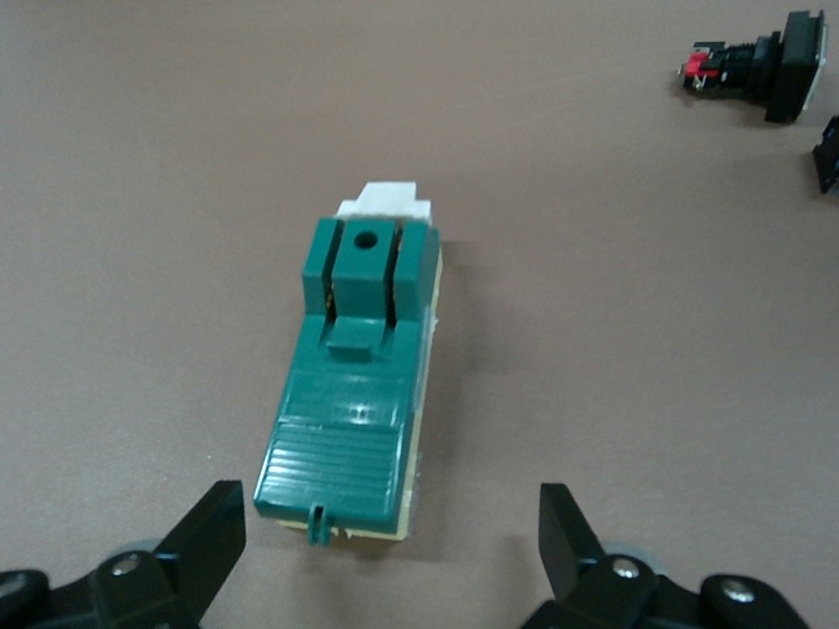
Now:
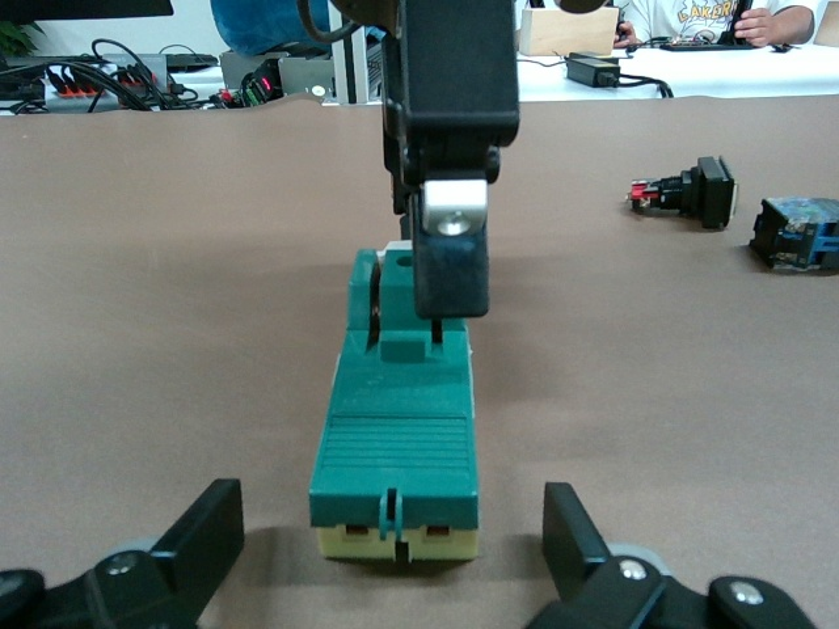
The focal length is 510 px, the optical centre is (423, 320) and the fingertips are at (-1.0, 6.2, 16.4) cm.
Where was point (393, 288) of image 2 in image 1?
[345, 282]
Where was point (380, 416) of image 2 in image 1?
[320, 425]
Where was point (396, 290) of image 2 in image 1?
[348, 283]
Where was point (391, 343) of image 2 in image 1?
[337, 346]
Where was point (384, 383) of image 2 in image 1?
[329, 386]
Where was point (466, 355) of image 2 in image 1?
[414, 350]
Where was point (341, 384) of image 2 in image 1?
[292, 385]
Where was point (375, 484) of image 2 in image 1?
[307, 499]
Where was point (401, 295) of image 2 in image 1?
[353, 288]
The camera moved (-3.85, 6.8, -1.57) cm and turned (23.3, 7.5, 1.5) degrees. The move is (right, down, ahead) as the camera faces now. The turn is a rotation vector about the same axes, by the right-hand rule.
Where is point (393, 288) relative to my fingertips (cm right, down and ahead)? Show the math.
Match in image 1: (345, 282)
Lens distortion: small
Without the rotation = (345, 282) rotated by (-23.3, -7.5, -1.5) degrees = (269, 502)
Shift in y = 502 - 288 = 214 px
Pixels from centre = 502 - 320 = 182 px
Depth = (focal length * move down - pixels from centre * move ahead) / shift = (510 * 6.8 - 182 * (-1.57)) / 214 = (3468 - (-285.74)) / 214 = 3753.74 / 214 = 17.5 cm
Right of the camera = (x - centre x) * depth / focal length = (393 - 423) * 17.5 / 510 = -1.0 cm
Down from the camera = (y - centre y) * depth / focal length = (288 - 320) * 17.5 / 510 = -1.1 cm
Offset = (right, down, depth) - fingertips = (-1.0, -1.1, 17.5) - (-1.0, 6.2, 16.4) = (0.0, -7.3, 1.1) cm
Between the fingers? no
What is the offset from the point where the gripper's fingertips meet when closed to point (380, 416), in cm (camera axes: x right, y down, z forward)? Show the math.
Match in image 1: (320, 425)
Lens distortion: small
Without the rotation = (320, 425) rotated by (-23.3, -7.5, -1.5) degrees = (225, 692)
Shift in y = 692 - 416 = 276 px
Pixels from centre = 692 - 320 = 372 px
Depth = (focal length * move down - pixels from centre * move ahead) / shift = (510 * 6.8 - 372 * (-1.57)) / 276 = (3468 - (-584.04)) / 276 = 4052.04 / 276 = 14.7 cm
Right of the camera = (x - centre x) * depth / focal length = (380 - 423) * 14.7 / 510 = -1.2 cm
Down from the camera = (y - centre y) * depth / focal length = (416 - 320) * 14.7 / 510 = 2.8 cm
Offset = (right, down, depth) - fingertips = (-1.2, 2.8, 14.7) - (-1.0, 6.2, 16.4) = (-0.2, -3.4, -1.7) cm
Between the fingers? no
